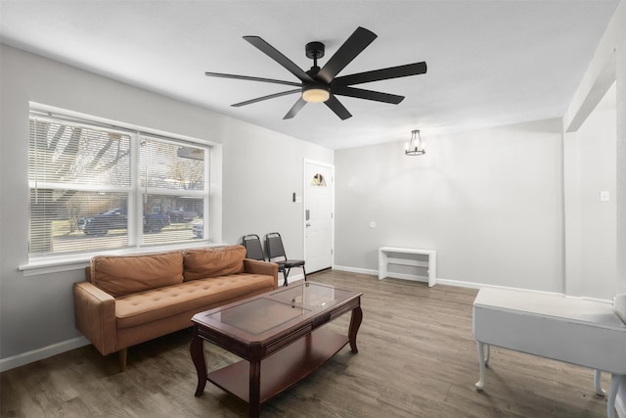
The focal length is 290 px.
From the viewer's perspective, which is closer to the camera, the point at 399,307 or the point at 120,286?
the point at 120,286

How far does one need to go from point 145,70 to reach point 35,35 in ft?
2.44

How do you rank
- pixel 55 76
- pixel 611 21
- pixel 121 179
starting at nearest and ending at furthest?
pixel 611 21
pixel 55 76
pixel 121 179

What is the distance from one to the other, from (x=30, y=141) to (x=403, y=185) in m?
4.97

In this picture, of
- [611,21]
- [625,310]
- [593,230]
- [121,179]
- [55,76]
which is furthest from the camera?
[593,230]

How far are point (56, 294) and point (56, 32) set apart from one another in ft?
6.99

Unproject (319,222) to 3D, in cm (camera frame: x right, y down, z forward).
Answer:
(13, 27, 570)

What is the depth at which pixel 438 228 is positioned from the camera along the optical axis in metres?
4.92

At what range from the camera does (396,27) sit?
206 centimetres

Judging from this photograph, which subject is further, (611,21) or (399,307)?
(399,307)

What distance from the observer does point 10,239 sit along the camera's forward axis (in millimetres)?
2326

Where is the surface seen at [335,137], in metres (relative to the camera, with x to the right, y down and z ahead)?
(0.39, -1.26, 5.07)

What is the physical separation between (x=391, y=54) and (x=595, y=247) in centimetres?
373

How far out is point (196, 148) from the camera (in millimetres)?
3893

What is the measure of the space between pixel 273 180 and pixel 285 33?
2761 mm

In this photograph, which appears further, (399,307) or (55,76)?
(399,307)

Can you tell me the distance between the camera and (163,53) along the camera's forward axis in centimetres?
241

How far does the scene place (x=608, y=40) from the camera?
2016 mm

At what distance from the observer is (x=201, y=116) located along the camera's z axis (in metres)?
3.72

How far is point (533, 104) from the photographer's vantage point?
3508mm

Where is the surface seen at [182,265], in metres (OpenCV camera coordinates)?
(-1.46, 0.64, 3.22)

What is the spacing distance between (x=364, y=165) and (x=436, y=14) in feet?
12.6

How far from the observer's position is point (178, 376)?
2213mm
